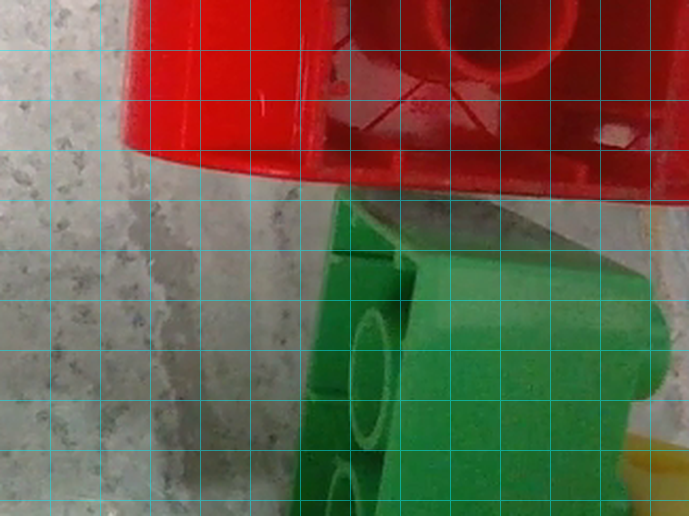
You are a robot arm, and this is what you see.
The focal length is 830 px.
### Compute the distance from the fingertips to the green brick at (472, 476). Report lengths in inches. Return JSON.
{"estimate_in": 1.4}

